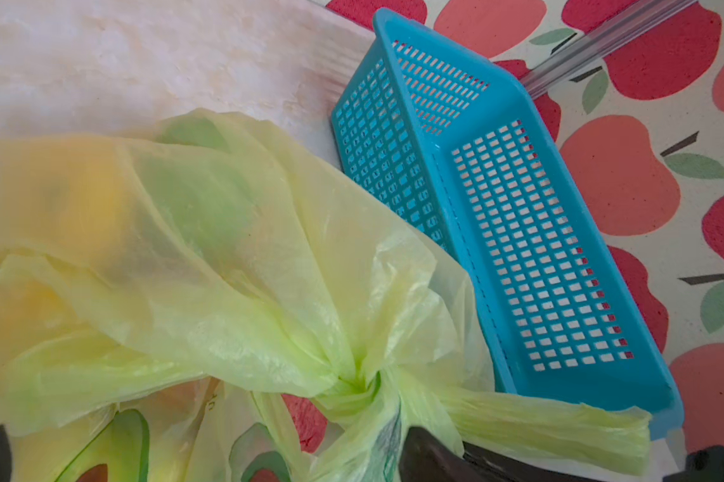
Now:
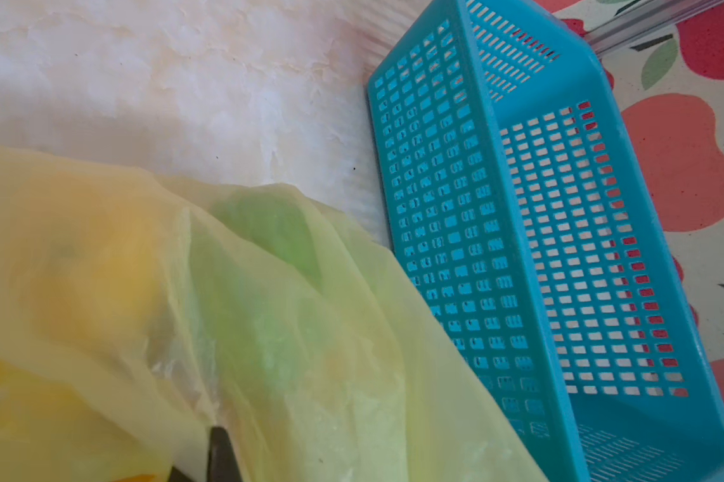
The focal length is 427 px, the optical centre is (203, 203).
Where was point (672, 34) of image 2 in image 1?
[601, 66]
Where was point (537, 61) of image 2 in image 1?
[472, 90]
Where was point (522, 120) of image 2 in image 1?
[470, 140]
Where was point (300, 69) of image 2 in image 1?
[273, 106]
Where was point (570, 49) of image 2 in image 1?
[497, 79]
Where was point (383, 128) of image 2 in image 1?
[345, 148]
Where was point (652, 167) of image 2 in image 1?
[604, 180]
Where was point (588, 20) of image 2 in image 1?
[529, 60]
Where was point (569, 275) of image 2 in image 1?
[525, 267]
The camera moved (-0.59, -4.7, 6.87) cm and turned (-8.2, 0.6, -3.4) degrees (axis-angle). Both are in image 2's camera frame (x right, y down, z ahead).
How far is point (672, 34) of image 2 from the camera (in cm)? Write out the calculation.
In image 1: (601, 66)
Lens distortion: small, but non-square pixels can throw off triangulation
Depth by eye ≈ 61.6 cm
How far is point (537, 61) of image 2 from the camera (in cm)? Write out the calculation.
In image 1: (472, 90)
Lens distortion: small, but non-square pixels can throw off triangulation
Depth by eye ≈ 41.6 cm
